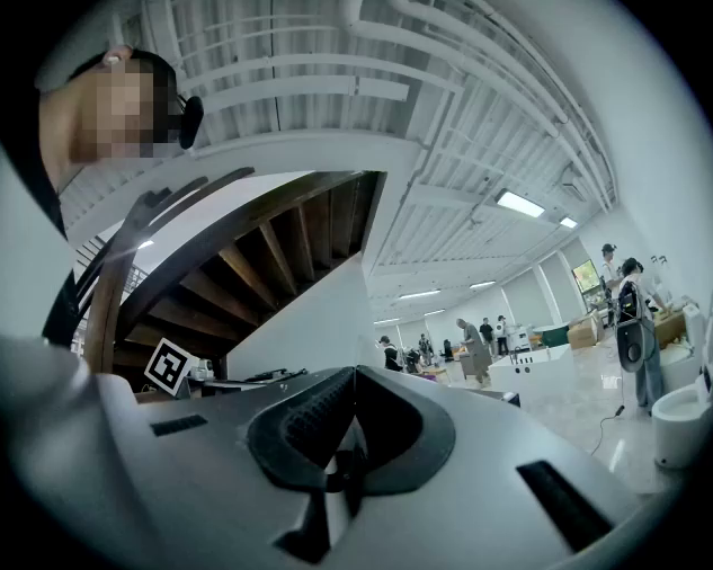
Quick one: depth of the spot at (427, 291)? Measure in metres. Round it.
4.33 m
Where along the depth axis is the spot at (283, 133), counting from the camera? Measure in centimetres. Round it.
80 cm
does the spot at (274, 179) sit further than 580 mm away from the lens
yes
